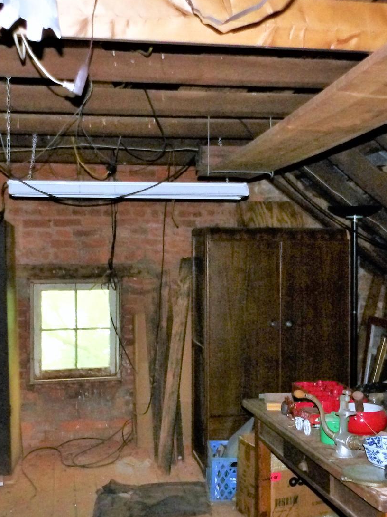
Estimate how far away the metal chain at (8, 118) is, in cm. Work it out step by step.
Opposite edges: (8, 77), (8, 169)
Physical size ≈ 30.2 cm
Size in pixels = 169 - 77 = 92 px
Focal length ≈ 670 px
Depth = focal length × physical size / size in pixels = 670 × 30.2 / 92 = 219.9 cm
